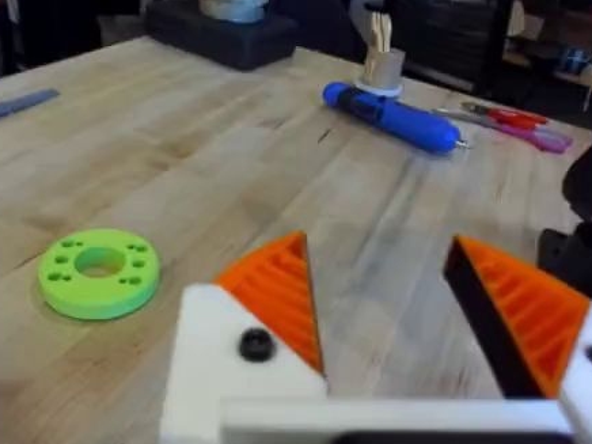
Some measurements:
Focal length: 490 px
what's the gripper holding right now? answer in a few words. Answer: nothing, it's empty
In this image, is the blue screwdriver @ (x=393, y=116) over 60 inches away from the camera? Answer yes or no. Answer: no
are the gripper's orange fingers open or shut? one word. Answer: open
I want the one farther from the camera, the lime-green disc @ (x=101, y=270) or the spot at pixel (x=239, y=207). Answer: the spot at pixel (x=239, y=207)
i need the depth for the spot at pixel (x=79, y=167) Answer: 19.9 inches
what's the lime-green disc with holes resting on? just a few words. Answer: a light wooden tabletop
